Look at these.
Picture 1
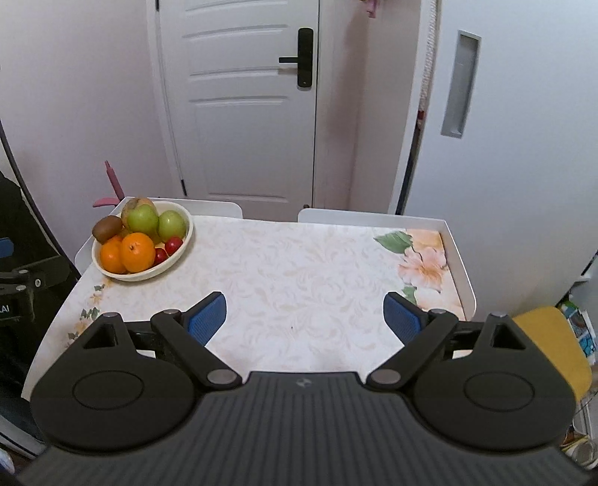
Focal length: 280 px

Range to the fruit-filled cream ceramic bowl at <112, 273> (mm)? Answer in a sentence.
It's 373mm away.
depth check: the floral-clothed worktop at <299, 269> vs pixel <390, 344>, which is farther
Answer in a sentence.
The floral-clothed worktop at <299, 269>, it's more distant.
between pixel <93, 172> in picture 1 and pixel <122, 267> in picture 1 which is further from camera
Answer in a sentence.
Pixel <93, 172> in picture 1 is further.
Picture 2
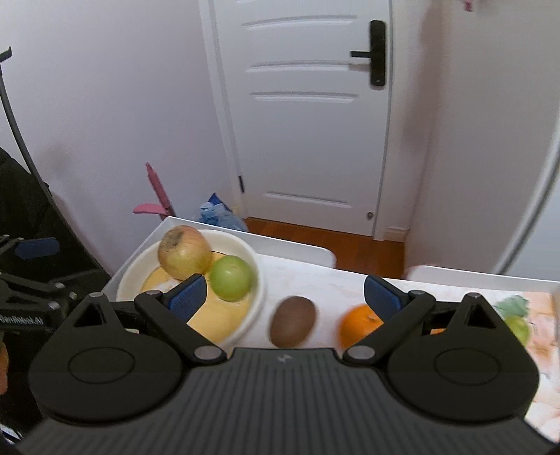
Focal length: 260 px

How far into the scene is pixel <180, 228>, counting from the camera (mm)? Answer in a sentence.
That's 335mm.
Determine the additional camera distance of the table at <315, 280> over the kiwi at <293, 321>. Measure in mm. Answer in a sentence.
The table at <315, 280> is 74mm farther back.
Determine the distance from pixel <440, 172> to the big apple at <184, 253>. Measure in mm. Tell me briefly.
Somewhere around 861mm.
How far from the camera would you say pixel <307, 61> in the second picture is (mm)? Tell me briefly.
About 953mm.
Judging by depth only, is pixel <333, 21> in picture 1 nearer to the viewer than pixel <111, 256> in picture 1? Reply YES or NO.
NO
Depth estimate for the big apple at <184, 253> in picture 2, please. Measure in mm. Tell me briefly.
Looks like 311mm.
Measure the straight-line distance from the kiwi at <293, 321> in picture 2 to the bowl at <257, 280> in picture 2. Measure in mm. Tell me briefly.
Roughly 72mm in a straight line.
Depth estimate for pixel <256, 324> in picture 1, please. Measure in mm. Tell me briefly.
Approximately 359mm.
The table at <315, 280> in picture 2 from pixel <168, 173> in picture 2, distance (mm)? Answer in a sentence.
They're about 890mm apart.
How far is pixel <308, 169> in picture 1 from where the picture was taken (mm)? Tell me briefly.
Estimated at 1419mm.
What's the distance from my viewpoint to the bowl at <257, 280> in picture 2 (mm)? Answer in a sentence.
The depth is 311mm.
